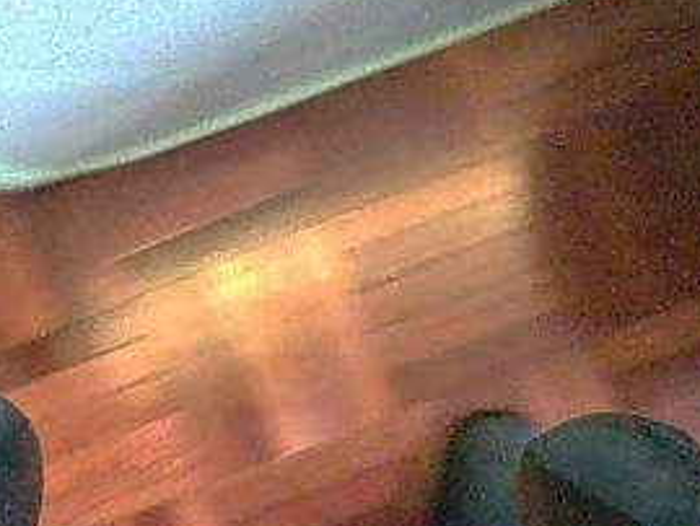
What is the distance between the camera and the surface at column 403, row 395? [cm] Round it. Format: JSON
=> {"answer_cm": 64}
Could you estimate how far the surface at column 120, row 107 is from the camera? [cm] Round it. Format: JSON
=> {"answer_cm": 56}
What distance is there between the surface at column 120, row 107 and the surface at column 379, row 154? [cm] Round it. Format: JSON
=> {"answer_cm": 17}
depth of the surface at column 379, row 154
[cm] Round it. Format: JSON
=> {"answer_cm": 65}
